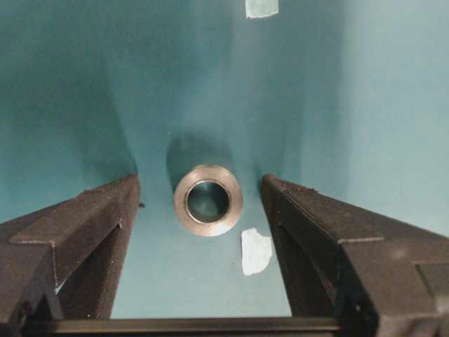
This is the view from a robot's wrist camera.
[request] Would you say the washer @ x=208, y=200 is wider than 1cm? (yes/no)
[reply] yes
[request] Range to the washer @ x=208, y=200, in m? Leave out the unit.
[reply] 0.160
